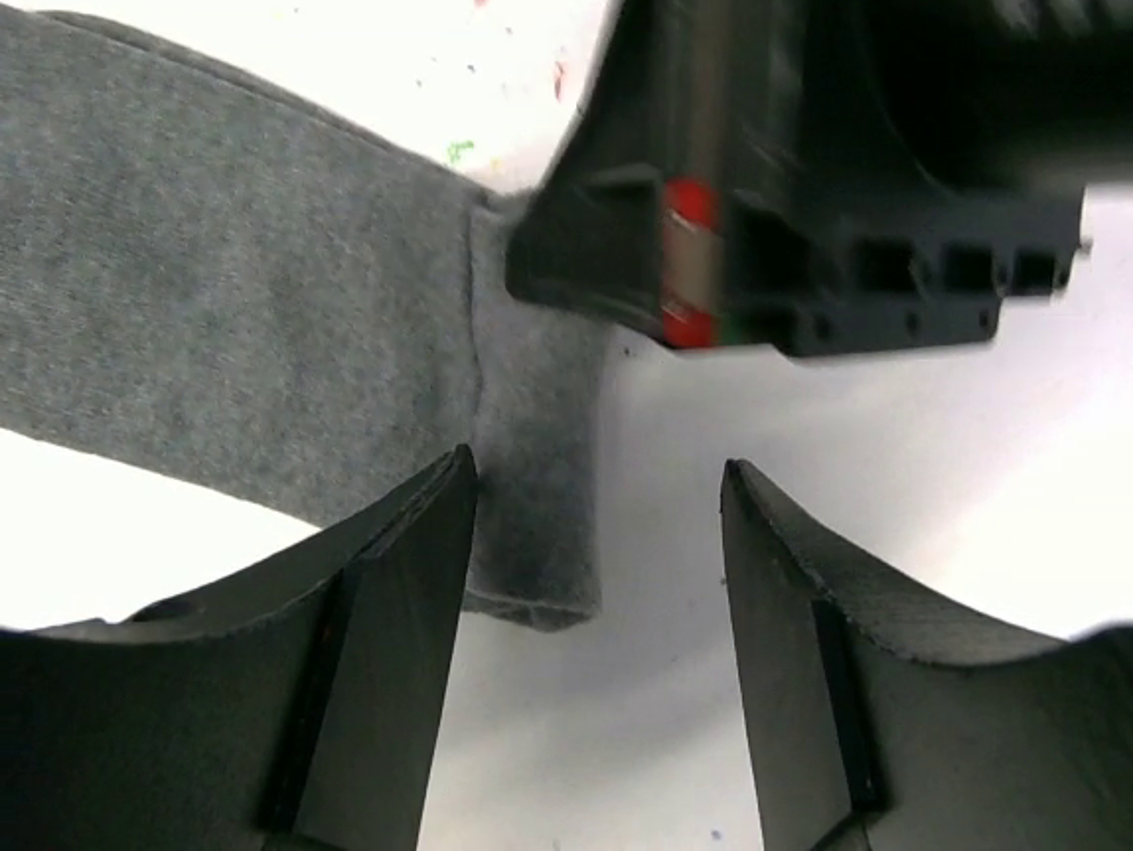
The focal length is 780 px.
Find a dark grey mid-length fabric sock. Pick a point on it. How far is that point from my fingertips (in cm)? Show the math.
Where the fingertips would meet: pixel (597, 474), depth ≈ 14.9 cm
Dark grey mid-length fabric sock: pixel (257, 309), depth ≈ 17.4 cm
Ahead = object depth - fingertip depth = 17.4 - 14.9 = 2.5 cm
Right of the fingertips ≈ -7.8 cm
Down from the fingertips ≈ -3.4 cm
Straight-line distance = sqrt(ahead^2 + right^2 + down^2) = sqrt(2.5^2 + (-7.8)^2 + (-3.4)^2) = 8.9 cm
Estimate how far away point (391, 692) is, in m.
0.099
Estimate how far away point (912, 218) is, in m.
0.094
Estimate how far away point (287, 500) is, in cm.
17.5
